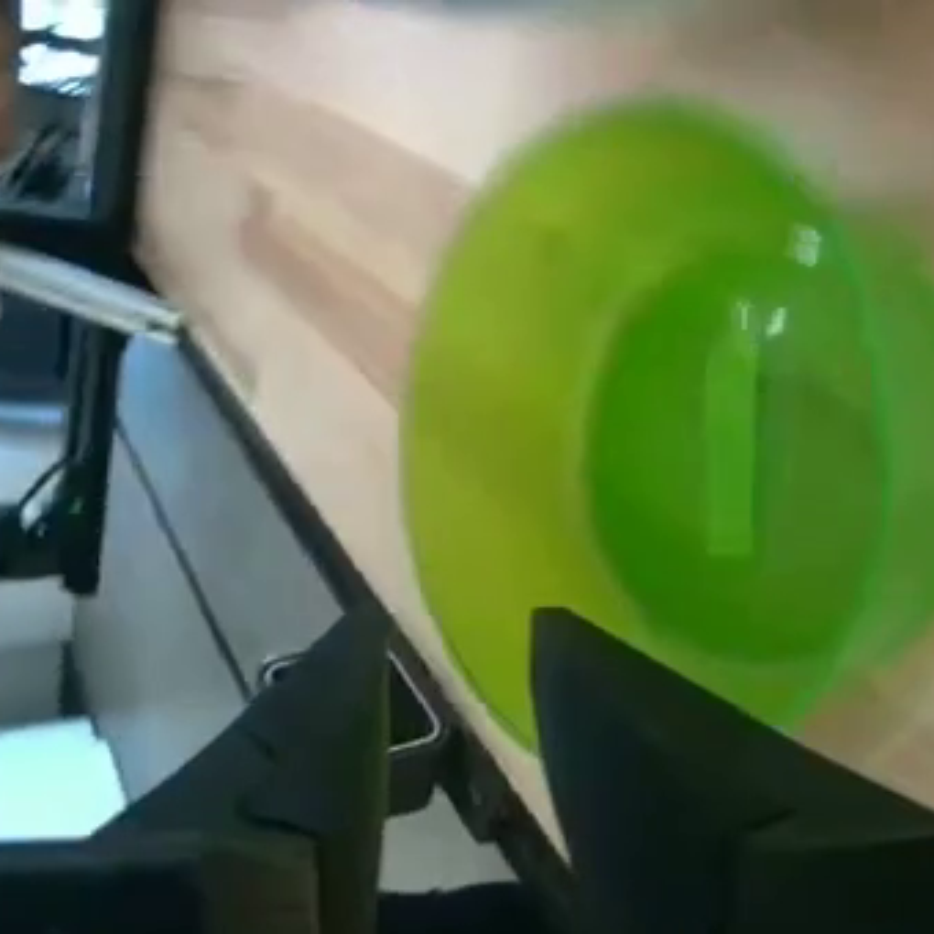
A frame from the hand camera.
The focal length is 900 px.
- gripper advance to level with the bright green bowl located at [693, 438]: 87 millimeters
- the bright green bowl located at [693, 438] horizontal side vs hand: Right
